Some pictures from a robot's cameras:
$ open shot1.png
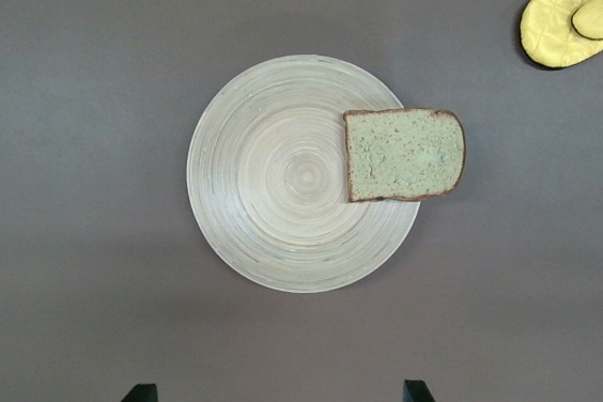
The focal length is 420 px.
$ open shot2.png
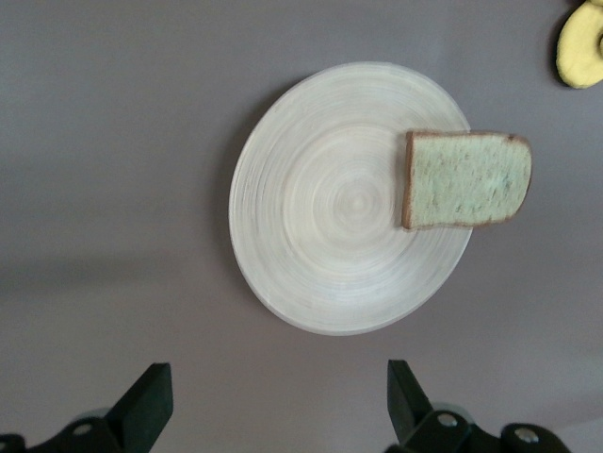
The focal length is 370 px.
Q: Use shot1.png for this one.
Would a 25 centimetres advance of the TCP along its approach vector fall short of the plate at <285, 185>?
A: yes
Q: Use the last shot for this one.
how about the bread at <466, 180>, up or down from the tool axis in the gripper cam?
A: I'd say up.
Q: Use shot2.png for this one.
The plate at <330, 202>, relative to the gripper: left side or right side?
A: right
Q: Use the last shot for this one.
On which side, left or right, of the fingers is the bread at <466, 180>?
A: I'm going with right.
